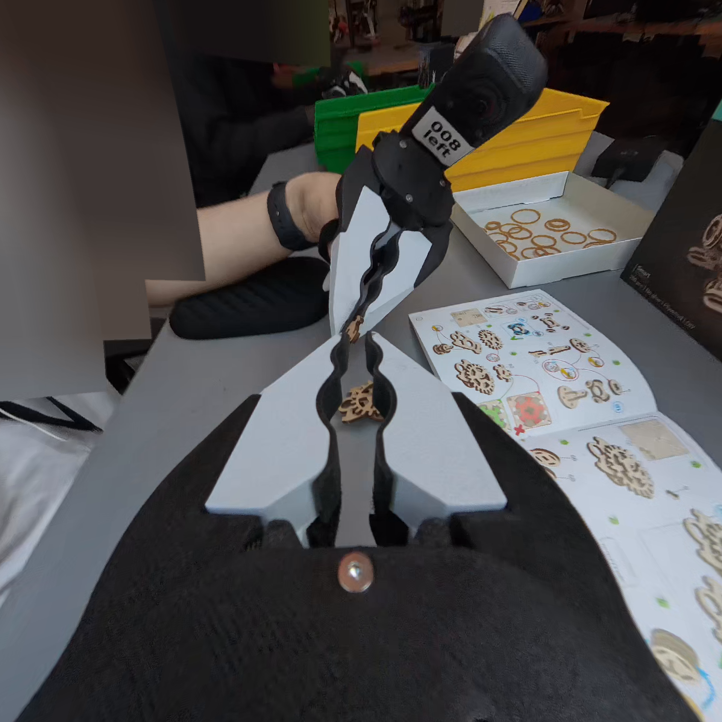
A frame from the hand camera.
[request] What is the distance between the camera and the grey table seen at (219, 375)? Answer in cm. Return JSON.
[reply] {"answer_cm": 28.8}
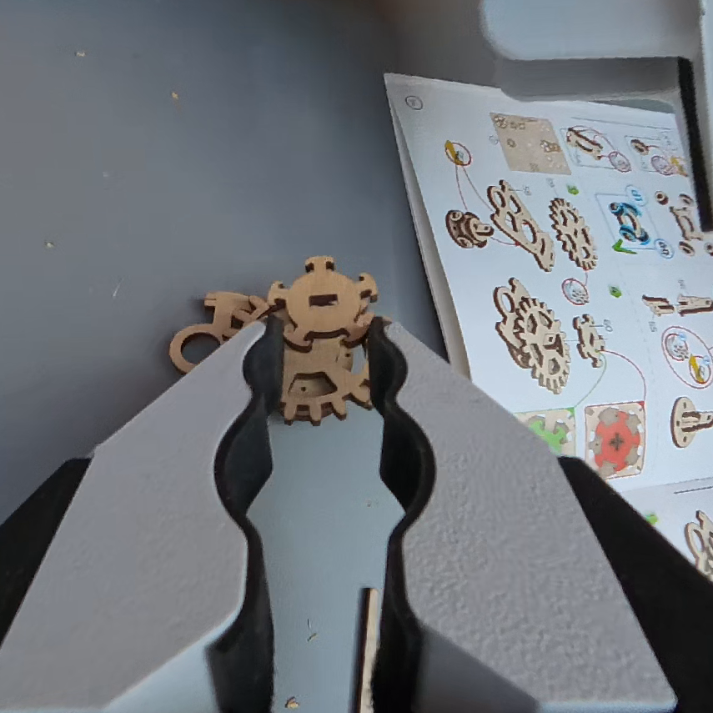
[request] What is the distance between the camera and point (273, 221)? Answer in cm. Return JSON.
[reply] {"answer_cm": 20.4}
